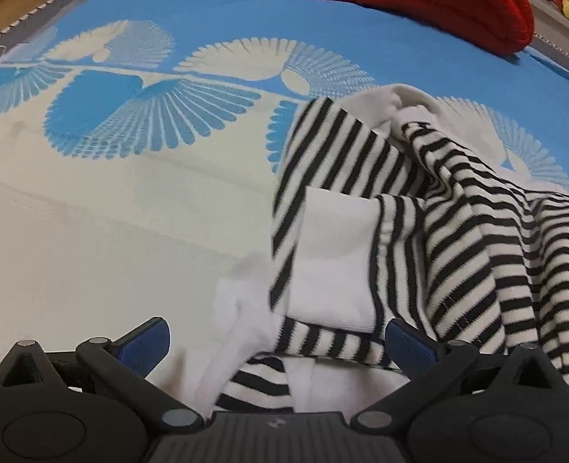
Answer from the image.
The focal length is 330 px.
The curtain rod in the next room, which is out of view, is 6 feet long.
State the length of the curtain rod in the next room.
The curtain rod is 6 feet long.

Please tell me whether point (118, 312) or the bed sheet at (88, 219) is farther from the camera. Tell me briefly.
the bed sheet at (88, 219)

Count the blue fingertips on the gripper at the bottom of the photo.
Two blue fingertips

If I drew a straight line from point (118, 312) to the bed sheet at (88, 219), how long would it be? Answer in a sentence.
It's about 9.2 cm.

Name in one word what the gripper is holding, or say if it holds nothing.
Nothing

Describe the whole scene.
A crumpled black-and-white striped cloth with a plain white patch lies on a blue and cream sheet decorated with fan-like shapes. Part of a red object shows at the top right. A black gripper with blue tips reaches in from the bottom edge.

